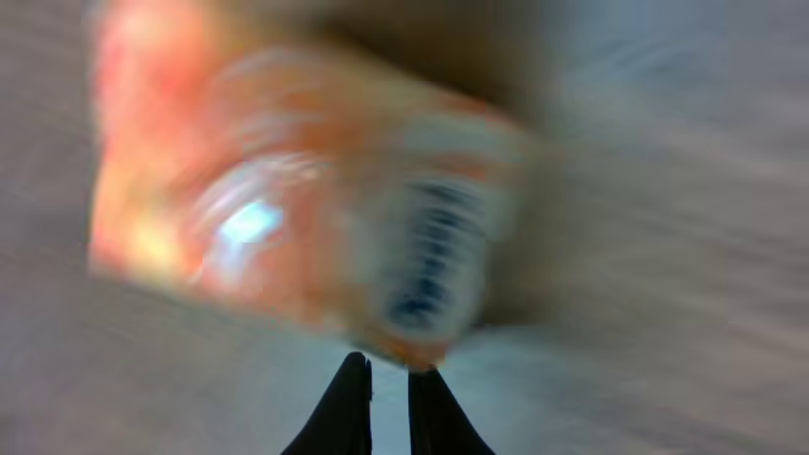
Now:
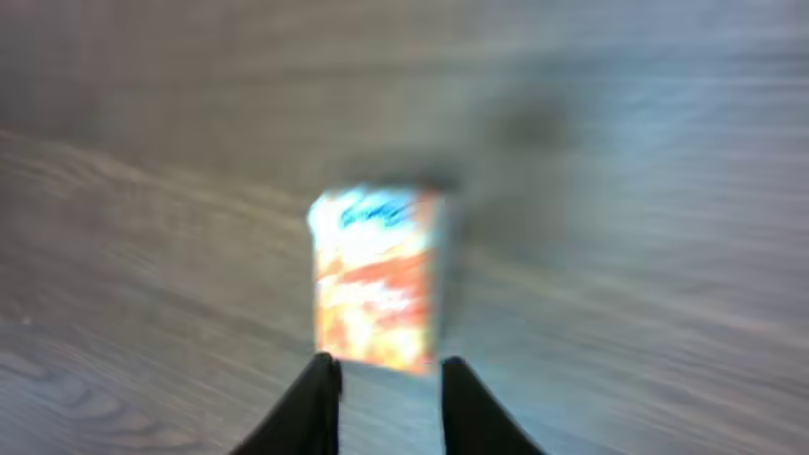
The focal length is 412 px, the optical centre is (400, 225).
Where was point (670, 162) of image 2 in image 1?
out of view
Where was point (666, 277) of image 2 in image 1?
out of view
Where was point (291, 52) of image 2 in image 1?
out of view
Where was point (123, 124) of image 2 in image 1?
out of view
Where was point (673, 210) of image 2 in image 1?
out of view
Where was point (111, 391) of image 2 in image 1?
out of view
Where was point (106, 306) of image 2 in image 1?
out of view
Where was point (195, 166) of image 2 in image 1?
out of view
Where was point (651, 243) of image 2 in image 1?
out of view
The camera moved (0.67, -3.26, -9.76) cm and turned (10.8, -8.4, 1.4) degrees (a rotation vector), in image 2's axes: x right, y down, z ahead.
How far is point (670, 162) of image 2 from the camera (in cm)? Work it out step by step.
Same point in image 1: out of view, so can't triangulate
Depth ≈ 14.9 cm
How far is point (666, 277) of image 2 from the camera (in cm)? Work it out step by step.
Same point in image 1: out of view, so can't triangulate
Depth ≈ 15.6 cm
